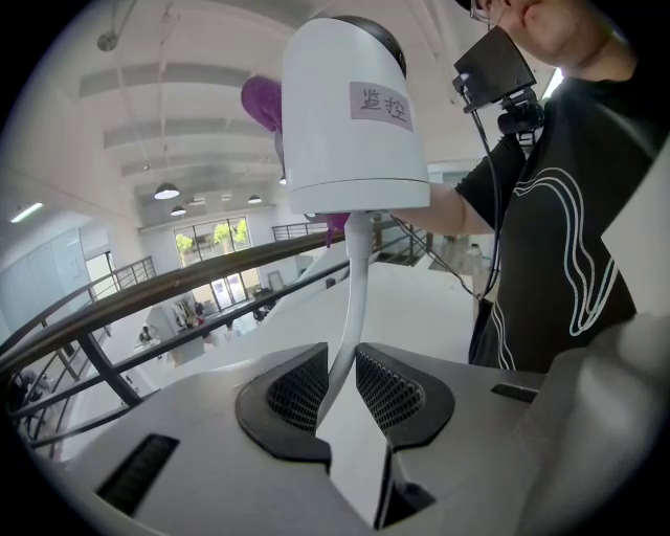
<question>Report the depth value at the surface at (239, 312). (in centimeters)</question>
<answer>about 61.7 cm</answer>
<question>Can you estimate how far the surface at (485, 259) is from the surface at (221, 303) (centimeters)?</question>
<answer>about 1095.7 cm</answer>
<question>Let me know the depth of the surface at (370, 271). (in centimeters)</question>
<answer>about 100.3 cm</answer>
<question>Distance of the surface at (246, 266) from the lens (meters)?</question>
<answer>about 0.607 m</answer>
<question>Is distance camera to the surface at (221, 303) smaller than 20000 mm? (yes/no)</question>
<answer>yes</answer>
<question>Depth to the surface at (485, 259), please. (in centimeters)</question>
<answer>about 313.6 cm</answer>
